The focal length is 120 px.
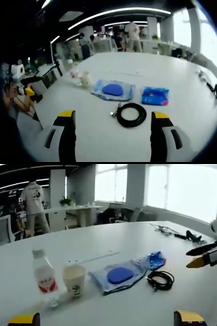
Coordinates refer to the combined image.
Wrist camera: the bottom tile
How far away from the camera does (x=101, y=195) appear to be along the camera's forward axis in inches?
163.80

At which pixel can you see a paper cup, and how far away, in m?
[74, 280], 0.312 m

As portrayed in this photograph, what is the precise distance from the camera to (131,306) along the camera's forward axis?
0.32 meters

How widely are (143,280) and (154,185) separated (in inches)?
108.70

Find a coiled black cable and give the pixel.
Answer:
[160,280]

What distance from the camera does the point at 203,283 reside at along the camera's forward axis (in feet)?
1.37

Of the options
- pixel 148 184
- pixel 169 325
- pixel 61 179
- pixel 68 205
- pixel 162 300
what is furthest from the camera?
pixel 61 179

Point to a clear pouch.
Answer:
(119, 275)

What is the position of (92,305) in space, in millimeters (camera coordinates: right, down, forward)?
(-44, 172, 319)

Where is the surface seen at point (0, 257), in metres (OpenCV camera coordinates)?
(-0.666, 0.050, 0.552)

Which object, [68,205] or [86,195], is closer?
[68,205]

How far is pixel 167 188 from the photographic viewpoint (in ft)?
7.49

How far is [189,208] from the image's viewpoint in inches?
78.67

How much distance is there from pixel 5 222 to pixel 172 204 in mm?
2855

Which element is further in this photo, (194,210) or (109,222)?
(109,222)

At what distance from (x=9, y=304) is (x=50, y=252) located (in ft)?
1.28

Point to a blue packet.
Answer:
[155,260]

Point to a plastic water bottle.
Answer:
(44, 274)

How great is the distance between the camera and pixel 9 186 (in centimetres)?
390.0

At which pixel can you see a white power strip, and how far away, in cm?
(92, 257), 59.3 cm

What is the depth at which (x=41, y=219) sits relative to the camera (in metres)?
2.35

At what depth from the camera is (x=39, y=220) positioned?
7.643 feet

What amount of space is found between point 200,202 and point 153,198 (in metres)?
1.15
